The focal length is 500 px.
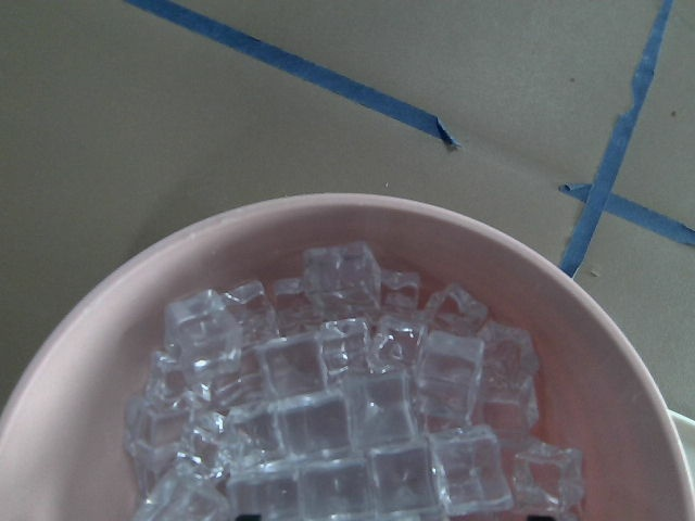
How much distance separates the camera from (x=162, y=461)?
7.21 inches

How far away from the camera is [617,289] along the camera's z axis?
25.1 cm

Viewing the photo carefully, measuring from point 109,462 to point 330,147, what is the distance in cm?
16.7

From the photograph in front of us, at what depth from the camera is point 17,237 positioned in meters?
0.242

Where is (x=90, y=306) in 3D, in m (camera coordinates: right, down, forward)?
(-0.072, 0.013, 0.140)

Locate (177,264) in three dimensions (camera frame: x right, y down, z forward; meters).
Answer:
(-0.052, 0.002, 0.153)

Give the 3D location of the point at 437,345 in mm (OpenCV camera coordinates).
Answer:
(32, 32, 183)

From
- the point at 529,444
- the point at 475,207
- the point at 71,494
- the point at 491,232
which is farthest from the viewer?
the point at 475,207

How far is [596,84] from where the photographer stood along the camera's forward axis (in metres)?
0.261

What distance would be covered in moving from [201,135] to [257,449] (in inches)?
6.07

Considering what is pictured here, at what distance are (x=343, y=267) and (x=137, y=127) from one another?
0.461ft

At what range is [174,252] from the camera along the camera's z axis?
0.146m

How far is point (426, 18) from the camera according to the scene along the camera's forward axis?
10.26 inches

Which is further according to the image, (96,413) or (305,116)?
(305,116)

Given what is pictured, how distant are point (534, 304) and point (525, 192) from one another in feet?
0.345

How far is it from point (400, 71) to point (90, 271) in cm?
18.3

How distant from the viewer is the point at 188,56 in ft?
0.834

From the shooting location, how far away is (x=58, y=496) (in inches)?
6.39

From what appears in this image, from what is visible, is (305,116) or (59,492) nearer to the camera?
(59,492)

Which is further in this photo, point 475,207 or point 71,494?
point 475,207

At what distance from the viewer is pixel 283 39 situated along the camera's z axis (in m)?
0.257

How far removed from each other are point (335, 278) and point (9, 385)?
0.171 m

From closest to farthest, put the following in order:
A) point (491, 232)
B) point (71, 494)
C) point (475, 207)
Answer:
point (491, 232) < point (71, 494) < point (475, 207)
